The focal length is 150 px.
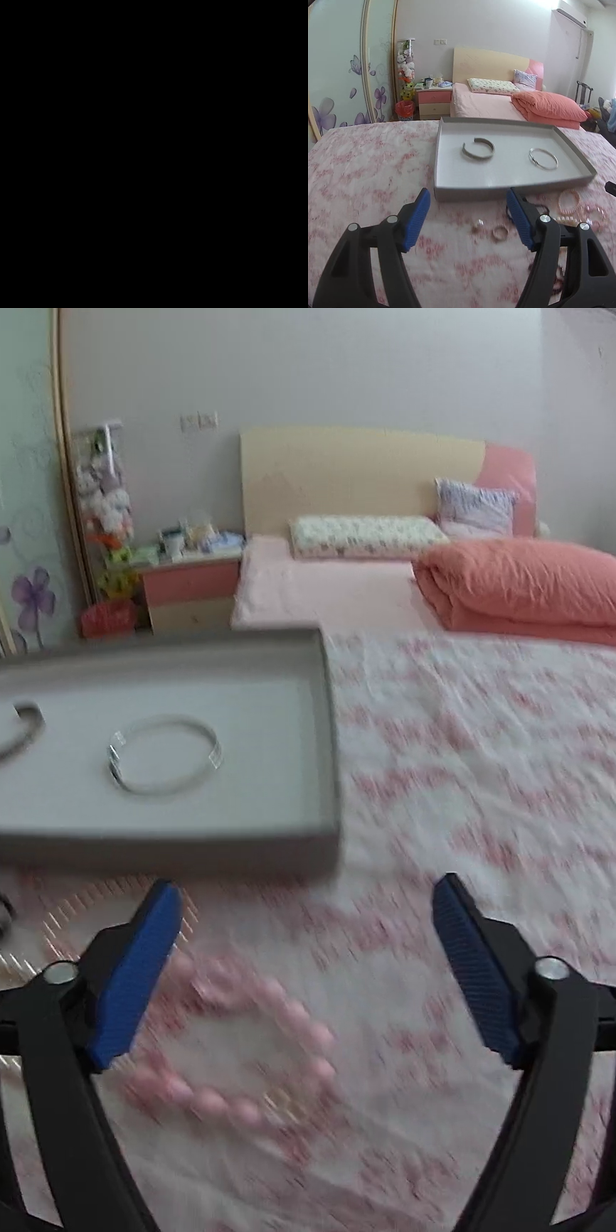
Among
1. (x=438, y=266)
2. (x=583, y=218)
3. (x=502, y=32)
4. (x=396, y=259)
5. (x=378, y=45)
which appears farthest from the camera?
(x=502, y=32)

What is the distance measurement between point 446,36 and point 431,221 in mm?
2215

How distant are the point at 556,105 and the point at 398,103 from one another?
1.83m

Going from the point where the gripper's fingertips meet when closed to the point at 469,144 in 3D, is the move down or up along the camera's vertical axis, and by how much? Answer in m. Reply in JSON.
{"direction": "up", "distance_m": 0.055}

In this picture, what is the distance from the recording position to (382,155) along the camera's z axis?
26.8 centimetres

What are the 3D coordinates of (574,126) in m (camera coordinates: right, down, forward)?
(1.122, -0.274, 1.113)

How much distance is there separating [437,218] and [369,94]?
1479 millimetres

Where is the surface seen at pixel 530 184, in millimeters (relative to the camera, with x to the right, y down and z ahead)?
(96, 43, 185)

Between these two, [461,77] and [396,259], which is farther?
[461,77]

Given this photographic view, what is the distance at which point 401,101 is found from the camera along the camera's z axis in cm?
179.8

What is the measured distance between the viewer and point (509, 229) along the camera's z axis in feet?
0.55

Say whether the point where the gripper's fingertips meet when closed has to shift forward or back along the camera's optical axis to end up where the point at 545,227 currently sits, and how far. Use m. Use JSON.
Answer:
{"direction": "back", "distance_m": 0.070}

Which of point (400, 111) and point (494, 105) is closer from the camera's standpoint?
point (494, 105)

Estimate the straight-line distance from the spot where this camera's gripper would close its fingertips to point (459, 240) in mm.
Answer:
75

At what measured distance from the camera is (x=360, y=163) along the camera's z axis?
0.802 feet

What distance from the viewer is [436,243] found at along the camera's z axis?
15.0 centimetres

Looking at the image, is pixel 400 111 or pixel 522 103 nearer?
pixel 522 103

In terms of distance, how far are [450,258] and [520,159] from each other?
22.7cm

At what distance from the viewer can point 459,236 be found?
0.16 m

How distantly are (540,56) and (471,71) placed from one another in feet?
4.14

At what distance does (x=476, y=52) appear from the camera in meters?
1.69

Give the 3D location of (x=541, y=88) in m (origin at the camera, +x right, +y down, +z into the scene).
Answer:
(1.365, -1.130, 2.046)

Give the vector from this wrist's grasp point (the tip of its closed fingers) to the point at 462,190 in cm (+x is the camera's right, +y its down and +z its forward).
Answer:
(-0.6, 1.1, 4.9)

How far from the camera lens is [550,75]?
1986 mm

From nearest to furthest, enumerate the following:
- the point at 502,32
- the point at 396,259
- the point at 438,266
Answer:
the point at 396,259
the point at 438,266
the point at 502,32

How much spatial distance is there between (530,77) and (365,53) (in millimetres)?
2198

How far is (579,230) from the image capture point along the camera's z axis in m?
0.05
